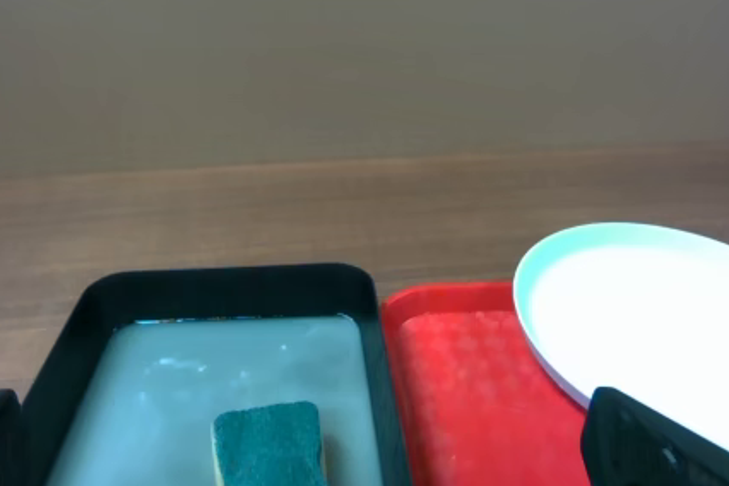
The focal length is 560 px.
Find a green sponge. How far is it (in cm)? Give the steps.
Location: (266, 437)
Edge pixels: (217, 480), (322, 464)
Size in the image = √((322 - 217)² + (480 - 464)²) = 106 px
True size ≈ 4.8 cm
Distance from the camera = focal length × true size / size in the image = 560 × 4.8 / 106 = 25.4 cm
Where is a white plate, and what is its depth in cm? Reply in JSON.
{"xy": [666, 317], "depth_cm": 36.0}
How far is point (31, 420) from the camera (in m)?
0.279
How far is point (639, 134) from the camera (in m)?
0.633
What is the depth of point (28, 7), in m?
0.543
